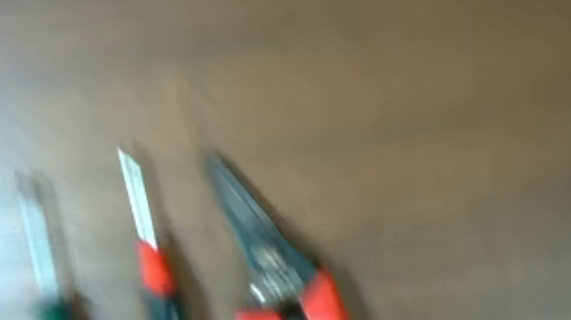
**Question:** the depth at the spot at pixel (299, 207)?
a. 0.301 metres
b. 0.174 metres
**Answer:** a.

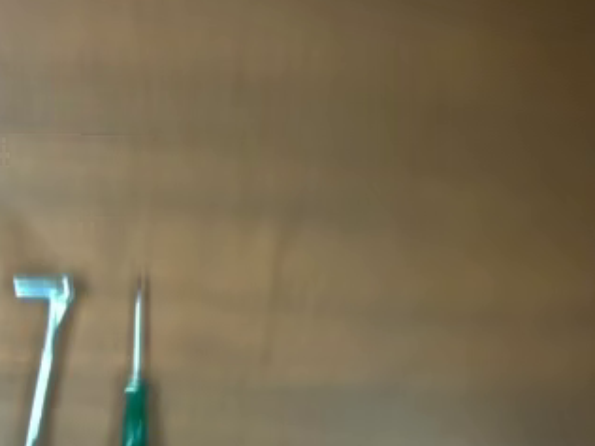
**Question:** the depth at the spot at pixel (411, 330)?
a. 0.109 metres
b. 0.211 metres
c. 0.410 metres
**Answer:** c.

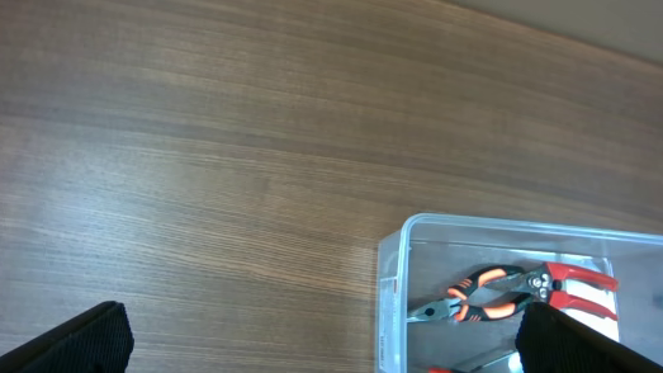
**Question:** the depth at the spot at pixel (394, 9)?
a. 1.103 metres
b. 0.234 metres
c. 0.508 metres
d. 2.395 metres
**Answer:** c.

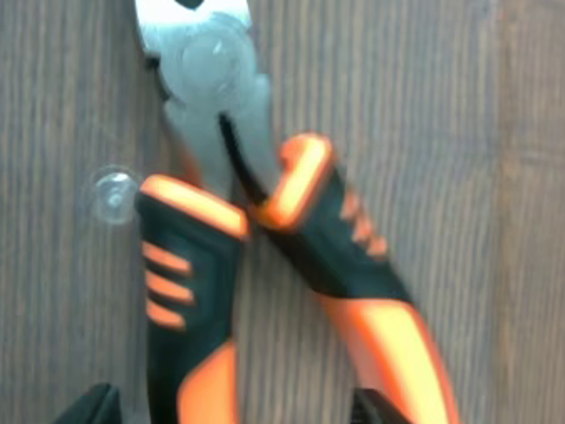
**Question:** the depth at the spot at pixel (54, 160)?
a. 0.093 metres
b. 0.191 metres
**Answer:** a.

